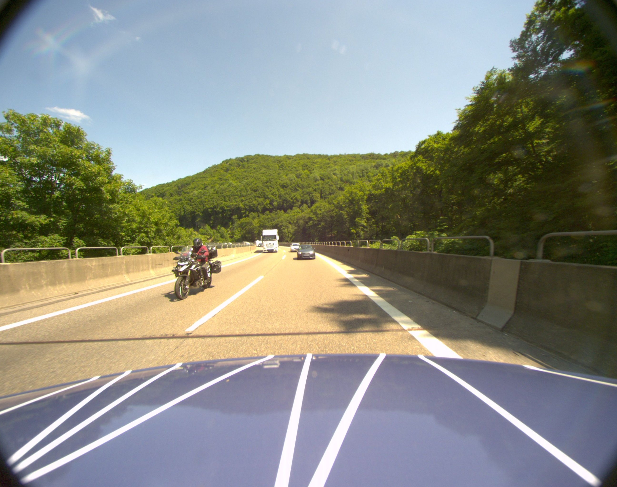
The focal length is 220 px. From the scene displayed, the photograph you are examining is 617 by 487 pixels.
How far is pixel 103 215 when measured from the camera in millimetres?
13786

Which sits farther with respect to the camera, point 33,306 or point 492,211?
point 492,211

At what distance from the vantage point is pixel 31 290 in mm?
6260

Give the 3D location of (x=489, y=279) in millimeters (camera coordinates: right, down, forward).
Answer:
(3170, 590, 3820)

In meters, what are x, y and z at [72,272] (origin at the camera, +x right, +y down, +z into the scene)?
(-8.12, 0.90, 7.41)

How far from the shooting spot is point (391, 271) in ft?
26.4

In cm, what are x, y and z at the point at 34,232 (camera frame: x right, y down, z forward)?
(-1595, -75, 1257)

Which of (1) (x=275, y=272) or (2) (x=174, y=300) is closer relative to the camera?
(2) (x=174, y=300)

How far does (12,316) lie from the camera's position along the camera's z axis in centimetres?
553

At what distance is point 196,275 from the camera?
6.97 m

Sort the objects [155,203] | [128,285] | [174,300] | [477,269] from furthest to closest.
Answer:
[155,203]
[128,285]
[174,300]
[477,269]

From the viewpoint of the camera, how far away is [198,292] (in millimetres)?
7645

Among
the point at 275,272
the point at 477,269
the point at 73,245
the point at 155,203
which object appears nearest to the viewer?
the point at 477,269

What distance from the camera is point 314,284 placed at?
8.47m

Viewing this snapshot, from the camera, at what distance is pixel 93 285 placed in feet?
26.5

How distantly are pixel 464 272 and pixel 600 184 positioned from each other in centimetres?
1537

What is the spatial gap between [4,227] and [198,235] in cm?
1702

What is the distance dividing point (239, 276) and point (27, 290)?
6636 mm

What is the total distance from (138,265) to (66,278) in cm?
318

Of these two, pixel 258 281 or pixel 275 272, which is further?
pixel 275 272

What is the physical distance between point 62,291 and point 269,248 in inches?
1161

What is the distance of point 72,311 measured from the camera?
587cm

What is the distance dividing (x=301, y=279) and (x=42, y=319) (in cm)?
764
